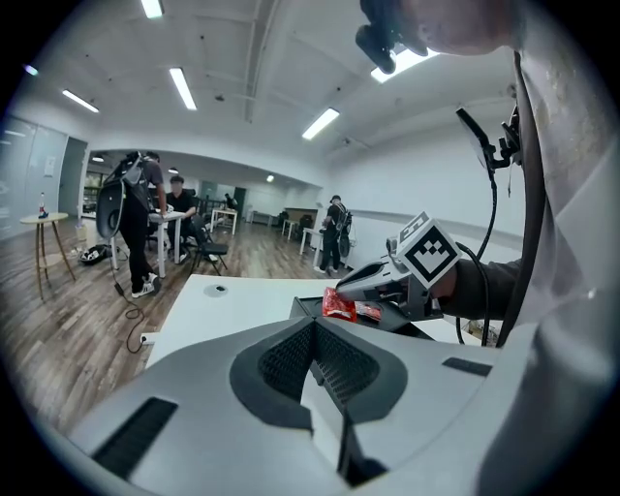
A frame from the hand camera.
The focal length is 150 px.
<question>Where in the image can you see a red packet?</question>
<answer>[341, 305]</answer>
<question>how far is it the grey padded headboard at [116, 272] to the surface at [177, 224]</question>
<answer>no grey padded headboard in this image</answer>
